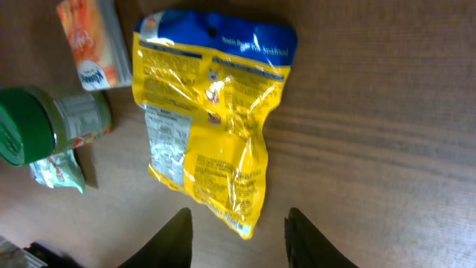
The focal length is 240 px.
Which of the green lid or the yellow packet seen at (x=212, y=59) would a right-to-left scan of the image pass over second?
the green lid
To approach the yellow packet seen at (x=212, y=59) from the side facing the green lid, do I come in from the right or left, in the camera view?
left
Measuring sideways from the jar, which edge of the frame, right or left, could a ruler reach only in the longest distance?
right
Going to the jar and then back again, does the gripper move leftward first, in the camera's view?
yes
